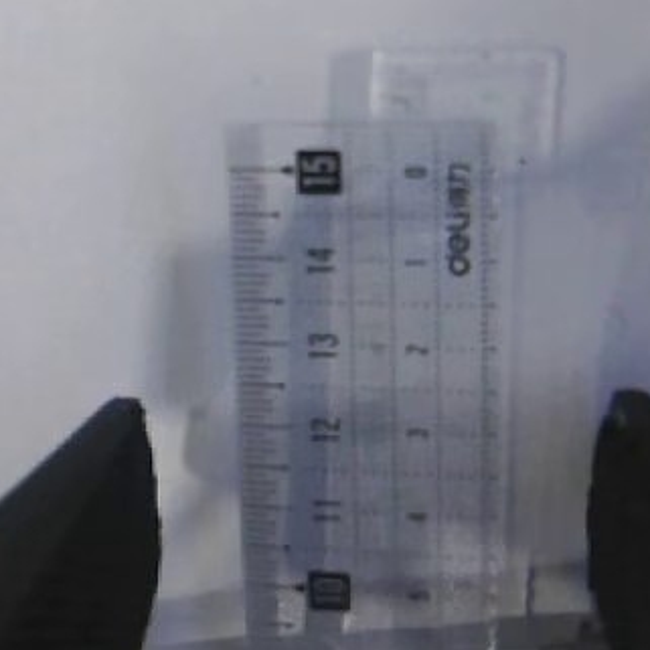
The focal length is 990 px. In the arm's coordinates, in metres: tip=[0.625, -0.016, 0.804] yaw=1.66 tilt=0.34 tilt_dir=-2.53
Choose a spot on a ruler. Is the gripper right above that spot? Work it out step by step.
Ruler: at (371, 373)
Going straight down, the gripper lands at: (367, 423)
Offset right in the image ≈ 0.001 m
Offset up in the image ≈ 0.008 m
Image right, in the arm's axes = (cos(yaw), sin(yaw)) = (cos(1.66), sin(1.66)) = (-0.089, 0.996)
Image up, in the arm's axes = (-sin(yaw), cos(yaw)) = (-0.996, -0.089)
Move = offset right × image right + offset up × image up = 0.001 × (-0.089, 0.996) + 0.008 × (-0.996, -0.089) = (-0.008, 0.000) m
New position = tip + move = (0.625, -0.016) + (-0.008, 0.000) = (0.617, -0.016) m
Distance to move = √((-0.008)² + 0.000²) = 0.008 m
Lined up (within 0.02 m)? 0.008 < 0.02, so yes
